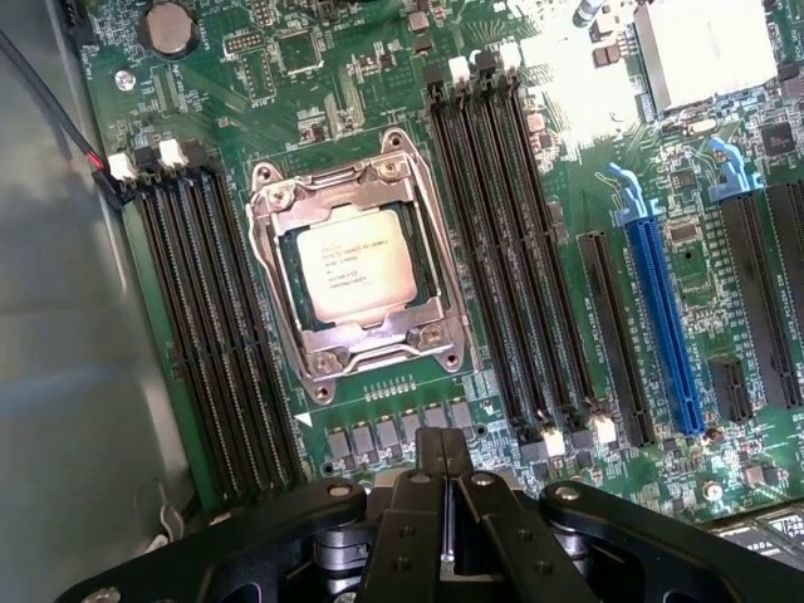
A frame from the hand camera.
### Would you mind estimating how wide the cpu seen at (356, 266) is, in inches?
about 1.7 inches

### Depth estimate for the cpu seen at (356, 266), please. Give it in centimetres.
about 19.8 centimetres

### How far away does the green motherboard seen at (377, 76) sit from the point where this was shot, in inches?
about 8.0 inches

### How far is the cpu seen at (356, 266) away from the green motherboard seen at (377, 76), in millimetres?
about 80 millimetres

